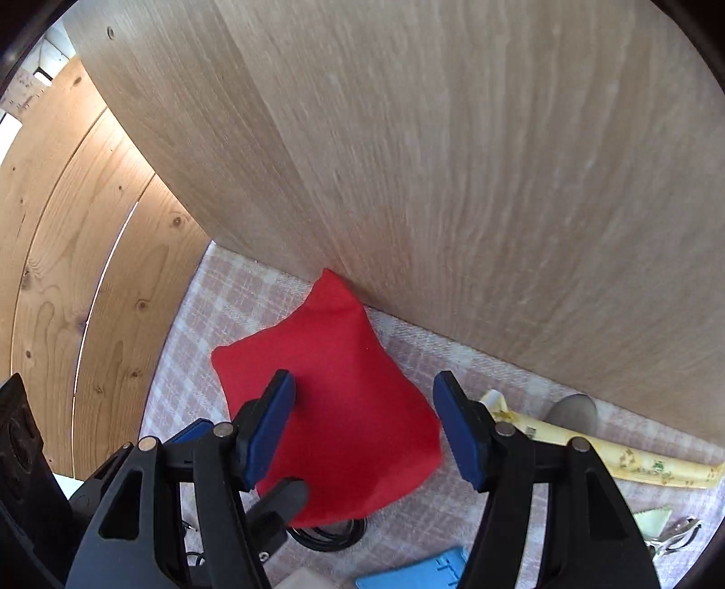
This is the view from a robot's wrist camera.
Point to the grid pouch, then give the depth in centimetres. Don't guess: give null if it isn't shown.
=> null
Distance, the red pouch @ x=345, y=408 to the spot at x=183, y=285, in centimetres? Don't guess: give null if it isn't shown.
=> About 22.9 cm
